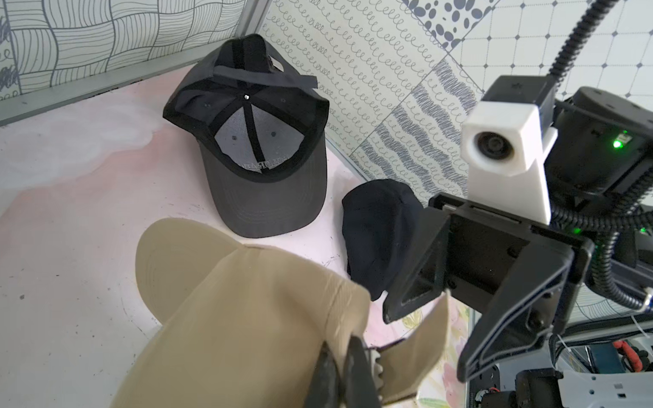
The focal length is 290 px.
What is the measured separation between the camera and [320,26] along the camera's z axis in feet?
1.844

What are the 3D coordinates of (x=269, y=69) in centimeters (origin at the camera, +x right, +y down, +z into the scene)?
(-7.3, -16.5, 37.4)

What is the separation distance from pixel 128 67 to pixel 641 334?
1103 mm

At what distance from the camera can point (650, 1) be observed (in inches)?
13.68

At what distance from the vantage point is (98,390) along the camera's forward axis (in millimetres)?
264

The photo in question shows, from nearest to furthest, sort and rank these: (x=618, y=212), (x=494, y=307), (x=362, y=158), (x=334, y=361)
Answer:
(x=334, y=361) → (x=494, y=307) → (x=618, y=212) → (x=362, y=158)

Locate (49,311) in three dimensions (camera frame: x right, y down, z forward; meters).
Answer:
(-0.243, 0.088, 0.269)

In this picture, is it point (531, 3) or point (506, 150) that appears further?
point (531, 3)

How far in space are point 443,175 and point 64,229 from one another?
0.613m

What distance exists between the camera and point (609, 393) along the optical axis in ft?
1.131

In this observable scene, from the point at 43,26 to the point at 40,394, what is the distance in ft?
1.083

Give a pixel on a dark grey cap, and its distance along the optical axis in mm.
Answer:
(257, 144), 490 mm

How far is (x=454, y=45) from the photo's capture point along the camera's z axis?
1.562 feet

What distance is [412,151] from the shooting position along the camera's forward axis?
61.7cm

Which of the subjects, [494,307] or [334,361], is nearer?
[334,361]

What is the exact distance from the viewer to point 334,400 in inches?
2.83

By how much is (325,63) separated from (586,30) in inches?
20.78

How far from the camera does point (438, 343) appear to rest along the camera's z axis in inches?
3.83
